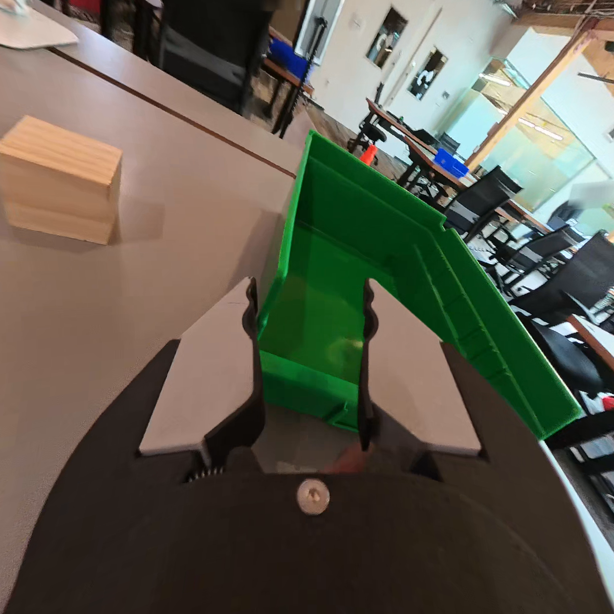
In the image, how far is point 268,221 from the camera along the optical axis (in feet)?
1.121

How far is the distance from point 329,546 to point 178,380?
0.055 metres

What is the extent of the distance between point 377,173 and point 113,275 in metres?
0.294

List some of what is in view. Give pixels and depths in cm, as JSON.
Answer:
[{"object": "grey table", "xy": [89, 333], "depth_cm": 16.1}, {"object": "green bin", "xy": [428, 262], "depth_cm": 34.9}, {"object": "wooden cube", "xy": [59, 180], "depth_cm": 16.5}]

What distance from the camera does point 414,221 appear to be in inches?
14.34

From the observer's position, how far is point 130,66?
43.8cm

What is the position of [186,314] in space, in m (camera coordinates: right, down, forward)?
(-0.086, 0.005, 0.200)

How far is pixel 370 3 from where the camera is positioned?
4.830 meters

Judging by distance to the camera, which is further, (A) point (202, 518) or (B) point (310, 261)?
(B) point (310, 261)

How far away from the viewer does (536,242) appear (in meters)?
2.920

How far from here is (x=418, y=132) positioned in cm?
375.0

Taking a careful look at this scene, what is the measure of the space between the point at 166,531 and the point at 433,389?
66 millimetres

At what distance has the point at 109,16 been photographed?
1.756 meters

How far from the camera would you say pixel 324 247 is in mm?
356

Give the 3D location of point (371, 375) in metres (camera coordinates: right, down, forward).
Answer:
(0.019, 0.019, 0.078)

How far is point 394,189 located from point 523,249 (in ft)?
11.649

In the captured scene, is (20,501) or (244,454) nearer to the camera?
(244,454)

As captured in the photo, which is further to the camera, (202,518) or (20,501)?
(20,501)
